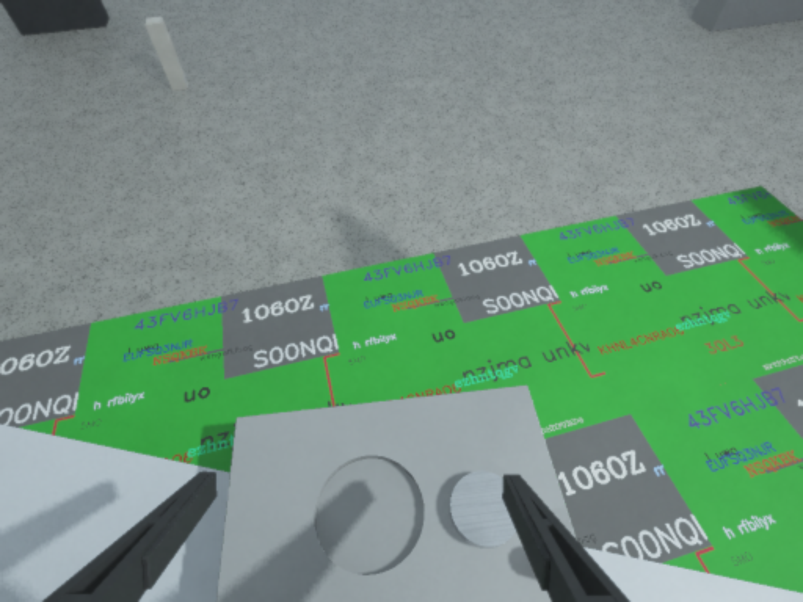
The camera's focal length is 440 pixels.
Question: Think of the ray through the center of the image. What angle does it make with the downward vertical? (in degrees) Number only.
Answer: 37

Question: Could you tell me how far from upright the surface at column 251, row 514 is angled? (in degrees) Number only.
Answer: 90

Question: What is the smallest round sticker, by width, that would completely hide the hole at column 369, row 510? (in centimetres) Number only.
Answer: 5

